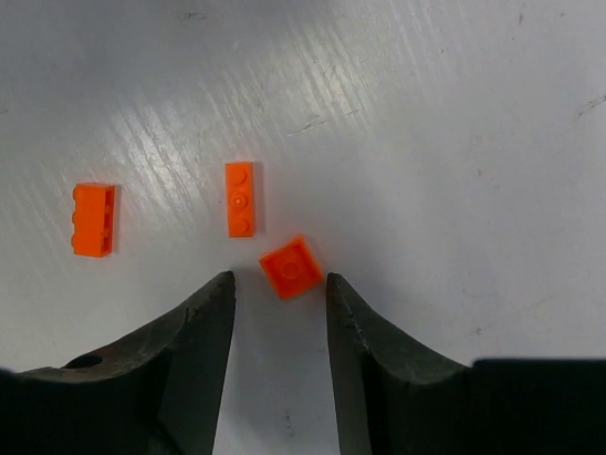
range to the surface at [199, 130]: 14 centimetres
the surface at [349, 272] distance from viewpoint: 15 centimetres
line length the surface at [150, 35] to the surface at [562, 259]: 16 centimetres
the surface at [243, 157] depth: 14 centimetres
distance between the surface at [349, 272] and the surface at [62, 107]: 11 centimetres
